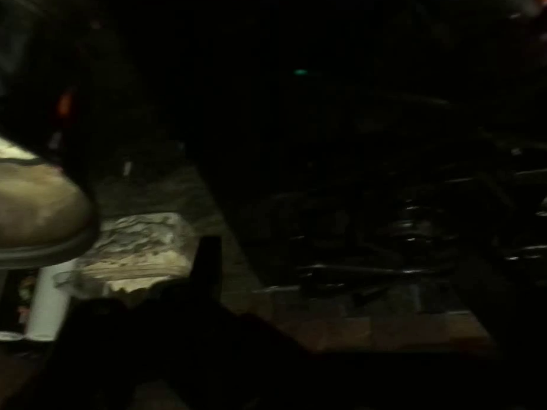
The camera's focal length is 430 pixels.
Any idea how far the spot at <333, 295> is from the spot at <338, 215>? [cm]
roughly 13.2 cm
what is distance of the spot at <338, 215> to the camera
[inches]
14.6 in, roughly.
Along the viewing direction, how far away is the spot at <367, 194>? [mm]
Somewhere near 338 mm.
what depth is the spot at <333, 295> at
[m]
The camera is 0.468 m from the spot at <333, 295>.
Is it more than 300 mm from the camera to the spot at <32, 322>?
yes
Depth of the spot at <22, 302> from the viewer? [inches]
Looks like 18.3 in.
